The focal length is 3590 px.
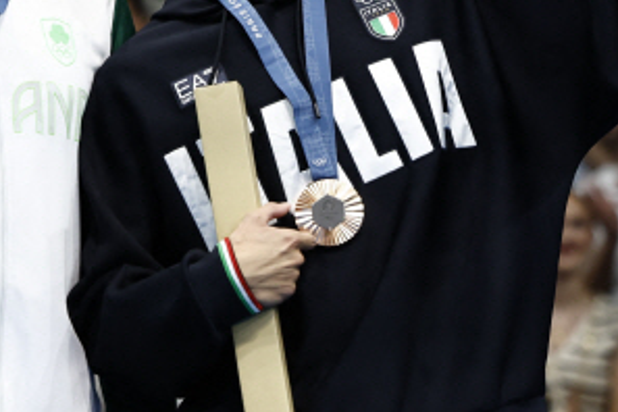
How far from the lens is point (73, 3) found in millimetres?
8124

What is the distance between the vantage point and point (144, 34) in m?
7.91

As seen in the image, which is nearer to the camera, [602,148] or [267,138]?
[267,138]

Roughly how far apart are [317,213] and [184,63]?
0.66 meters

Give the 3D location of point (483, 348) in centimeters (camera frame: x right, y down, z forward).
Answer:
(35, 29, 721)

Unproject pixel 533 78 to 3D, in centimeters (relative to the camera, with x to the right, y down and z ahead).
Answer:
(47, -27, 754)

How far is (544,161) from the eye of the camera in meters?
7.51

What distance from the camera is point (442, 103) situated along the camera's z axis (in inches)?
296

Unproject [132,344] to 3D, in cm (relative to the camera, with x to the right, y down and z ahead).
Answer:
(-36, 28, 731)

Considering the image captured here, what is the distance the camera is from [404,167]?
7.38 m

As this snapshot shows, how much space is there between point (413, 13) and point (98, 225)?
809mm

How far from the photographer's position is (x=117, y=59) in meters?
7.80

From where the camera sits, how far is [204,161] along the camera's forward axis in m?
7.47

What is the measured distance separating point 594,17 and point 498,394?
831mm

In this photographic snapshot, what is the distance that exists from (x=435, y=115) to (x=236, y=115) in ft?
1.62

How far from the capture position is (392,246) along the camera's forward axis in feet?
24.0

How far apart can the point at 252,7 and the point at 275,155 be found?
0.48 meters

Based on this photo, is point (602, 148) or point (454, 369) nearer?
point (454, 369)

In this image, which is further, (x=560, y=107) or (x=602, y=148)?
(x=602, y=148)

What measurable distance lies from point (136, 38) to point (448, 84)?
76 cm

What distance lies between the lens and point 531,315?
7376 mm
